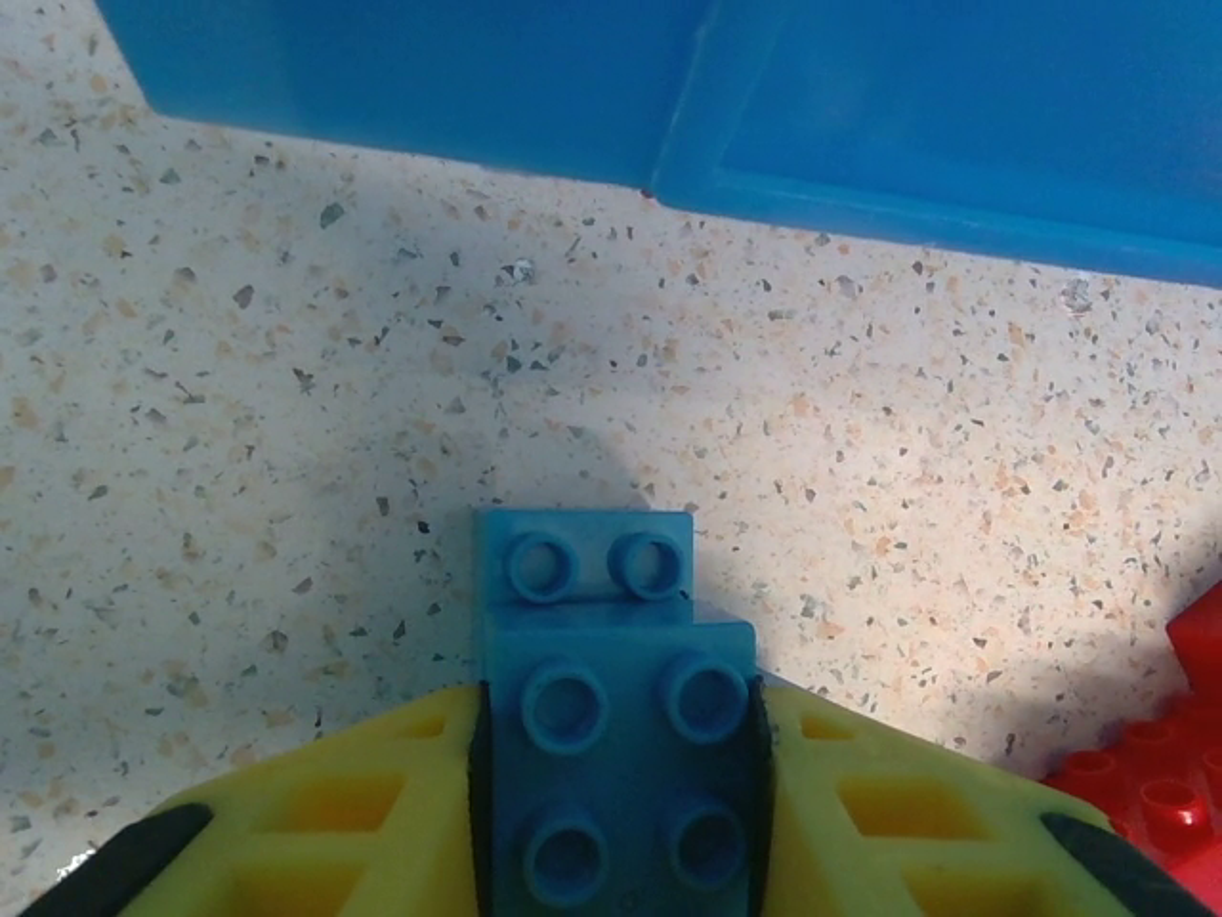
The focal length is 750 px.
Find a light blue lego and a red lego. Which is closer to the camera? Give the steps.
Light blue lego: pixel (625, 763), depth ≈ 8.4 cm
Red lego: pixel (1156, 782), depth ≈ 13.1 cm
Depths: 8.4 < 13.1
Answer: light blue lego
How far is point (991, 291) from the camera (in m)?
0.152
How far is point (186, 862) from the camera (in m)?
0.057
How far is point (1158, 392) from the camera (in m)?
0.163
